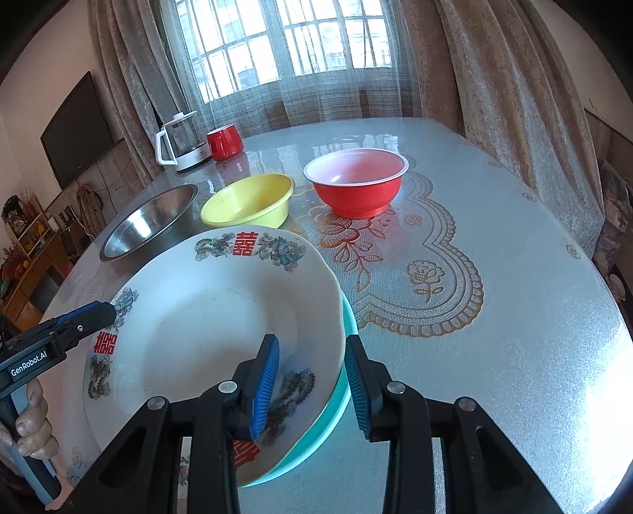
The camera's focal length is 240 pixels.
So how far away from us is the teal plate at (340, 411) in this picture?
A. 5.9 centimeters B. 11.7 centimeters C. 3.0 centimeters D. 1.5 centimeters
B
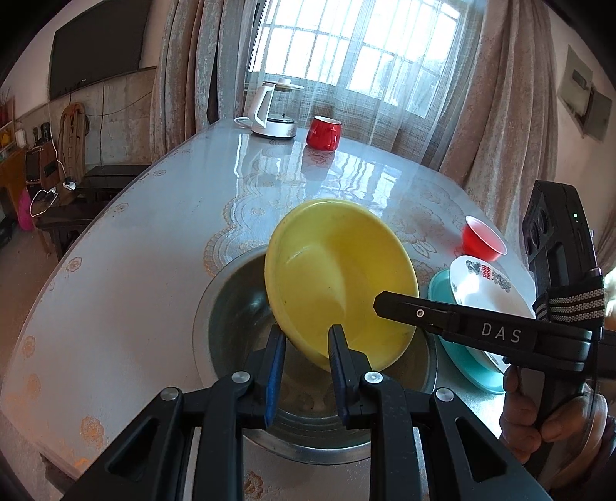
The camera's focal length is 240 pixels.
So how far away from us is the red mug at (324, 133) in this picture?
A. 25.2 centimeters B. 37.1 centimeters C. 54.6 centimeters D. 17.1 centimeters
C
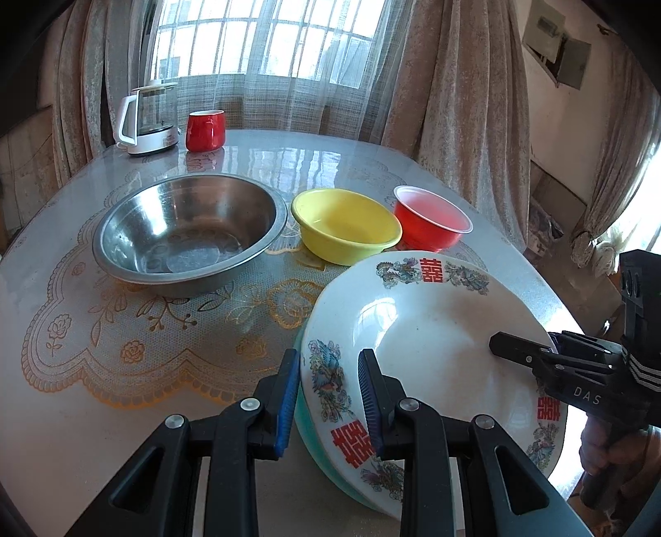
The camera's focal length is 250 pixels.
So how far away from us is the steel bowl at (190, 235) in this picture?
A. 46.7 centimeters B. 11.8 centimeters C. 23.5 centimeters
C
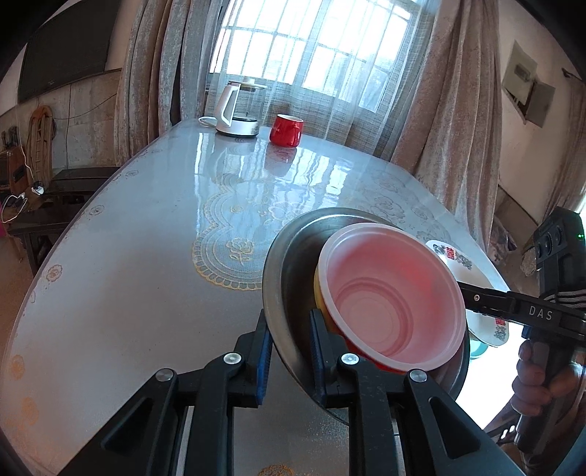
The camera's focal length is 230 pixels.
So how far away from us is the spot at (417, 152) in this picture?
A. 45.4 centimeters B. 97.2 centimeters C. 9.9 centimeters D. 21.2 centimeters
B
